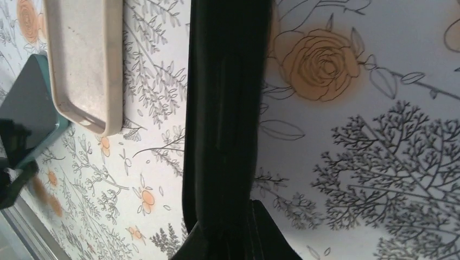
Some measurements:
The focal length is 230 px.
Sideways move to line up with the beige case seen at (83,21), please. That's 106 mm to the left.
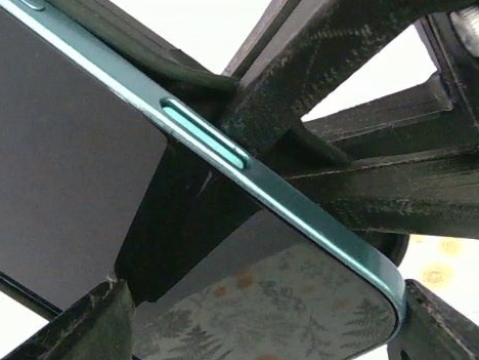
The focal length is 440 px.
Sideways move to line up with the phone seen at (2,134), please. That's 50 mm to the left.
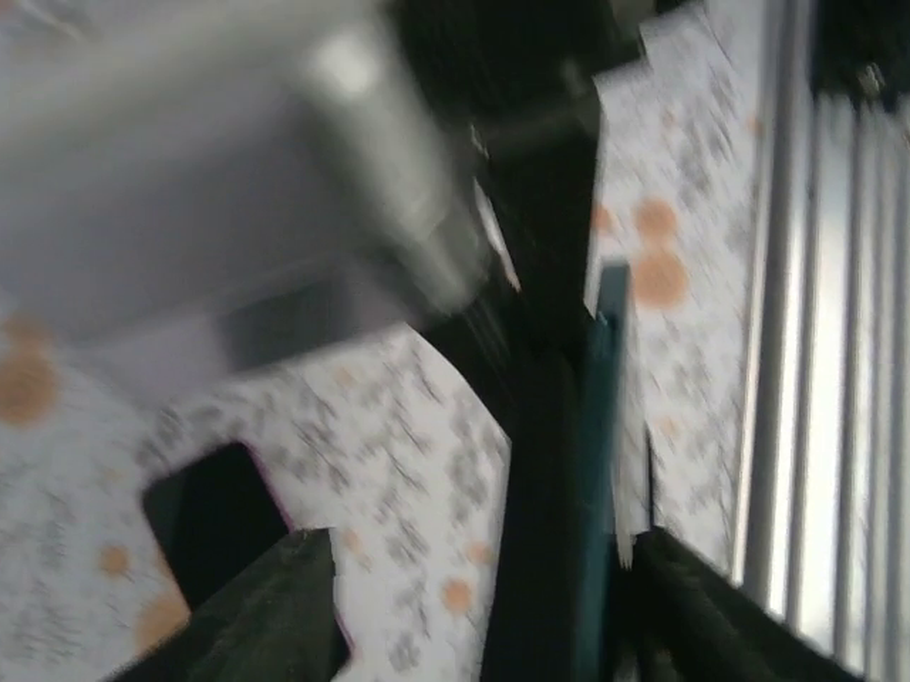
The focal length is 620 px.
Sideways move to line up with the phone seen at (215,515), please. That's 150 mm to the left.
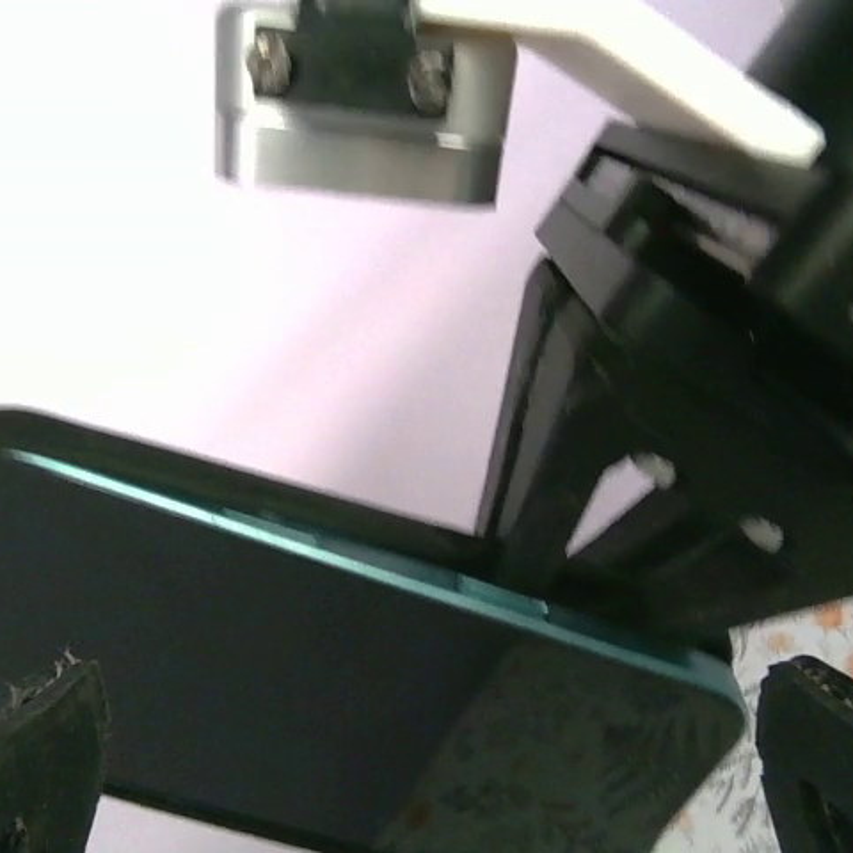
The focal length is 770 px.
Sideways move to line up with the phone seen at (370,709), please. That's 10 mm to the left.
